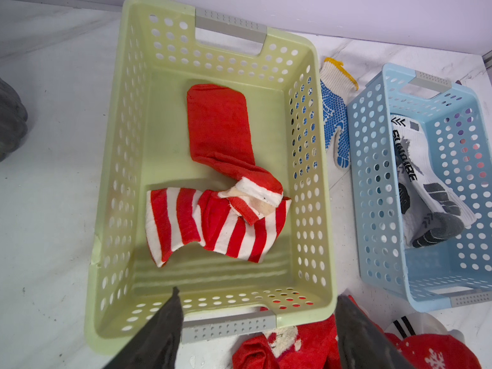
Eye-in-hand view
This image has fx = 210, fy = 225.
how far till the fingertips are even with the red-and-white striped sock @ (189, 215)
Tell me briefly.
Roughly 0.119 m ahead of the tips.

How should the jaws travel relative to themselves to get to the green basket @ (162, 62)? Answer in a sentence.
Head 0.127 m to the left, 0.098 m up and 0.248 m forward.

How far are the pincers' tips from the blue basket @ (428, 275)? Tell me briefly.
Roughly 0.379 m.

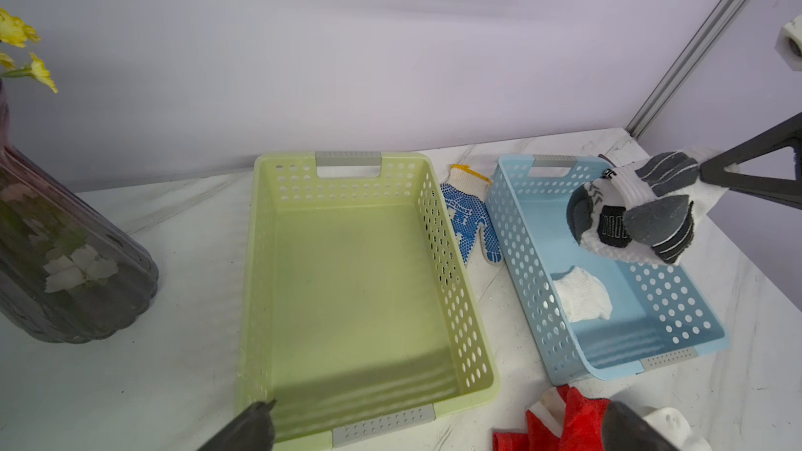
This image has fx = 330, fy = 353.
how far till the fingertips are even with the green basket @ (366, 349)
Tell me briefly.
Roughly 0.205 m ahead of the tips.

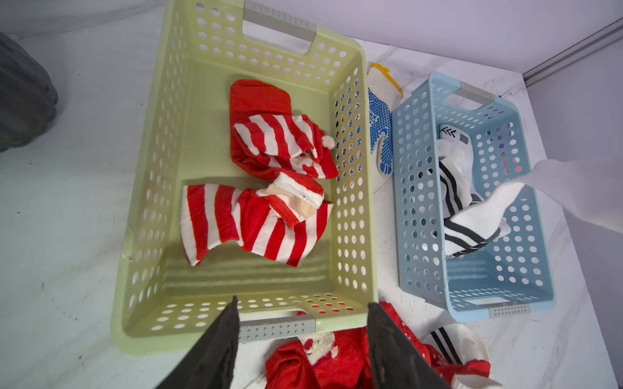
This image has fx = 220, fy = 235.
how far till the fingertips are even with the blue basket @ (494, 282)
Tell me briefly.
Roughly 0.199 m ahead of the tips.

